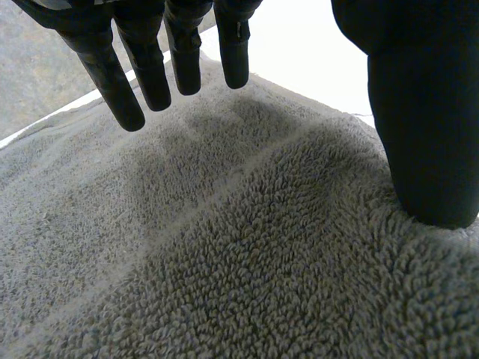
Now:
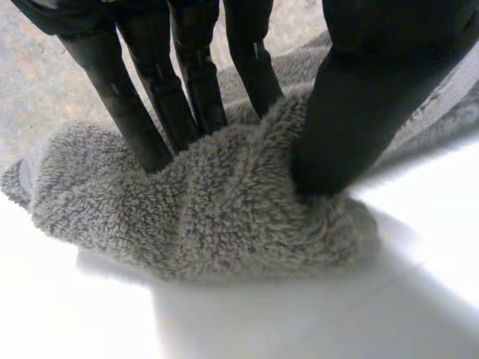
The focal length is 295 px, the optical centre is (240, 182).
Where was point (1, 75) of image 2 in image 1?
out of view
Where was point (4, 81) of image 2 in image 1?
out of view
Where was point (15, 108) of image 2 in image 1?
out of view
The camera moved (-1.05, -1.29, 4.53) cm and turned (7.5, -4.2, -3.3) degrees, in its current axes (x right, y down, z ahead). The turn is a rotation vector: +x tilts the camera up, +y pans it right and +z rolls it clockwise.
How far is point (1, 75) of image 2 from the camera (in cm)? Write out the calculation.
Match in image 1: out of view, so can't triangulate
Depth by eye: about 46.7 cm
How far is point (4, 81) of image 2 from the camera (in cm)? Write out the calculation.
Match in image 1: out of view, so can't triangulate
Depth by eye: about 47.1 cm
